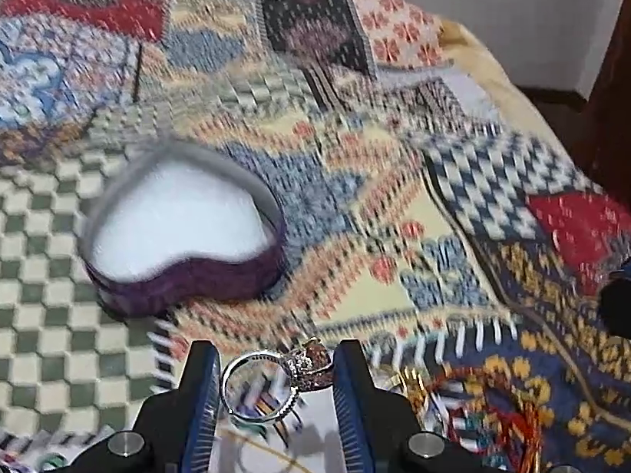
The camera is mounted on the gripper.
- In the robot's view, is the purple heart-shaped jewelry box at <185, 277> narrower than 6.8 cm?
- no
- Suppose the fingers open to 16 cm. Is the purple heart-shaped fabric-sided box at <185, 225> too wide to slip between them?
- no
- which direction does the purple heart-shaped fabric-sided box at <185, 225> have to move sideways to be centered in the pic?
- right
